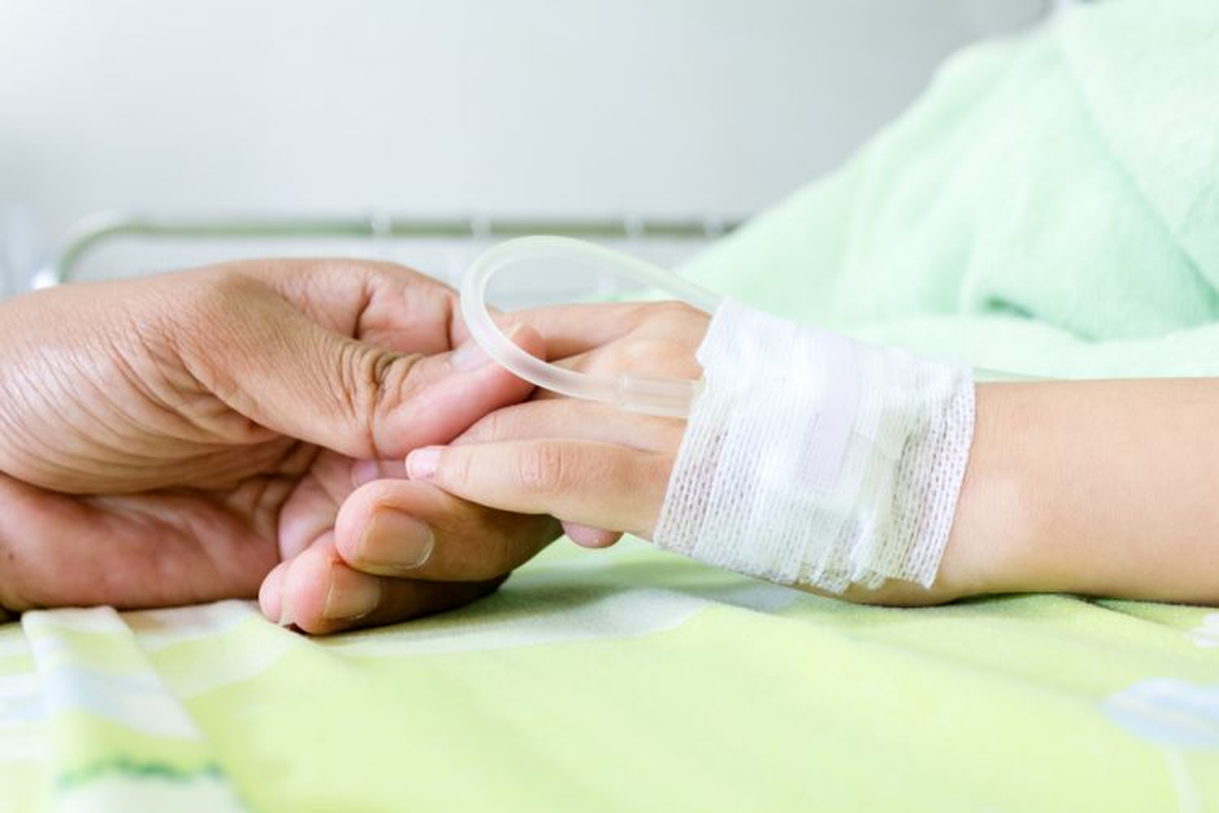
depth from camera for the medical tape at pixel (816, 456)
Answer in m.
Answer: 0.320 m from the camera.
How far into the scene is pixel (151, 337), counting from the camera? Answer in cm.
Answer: I'd estimate 37.3 cm.
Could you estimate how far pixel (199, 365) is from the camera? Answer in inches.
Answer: Estimated at 14.7 in.
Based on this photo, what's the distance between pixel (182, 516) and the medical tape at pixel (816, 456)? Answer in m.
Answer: About 0.173 m apart.
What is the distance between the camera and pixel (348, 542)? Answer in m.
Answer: Its depth is about 0.344 m.
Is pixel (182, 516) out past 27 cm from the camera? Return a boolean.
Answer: True
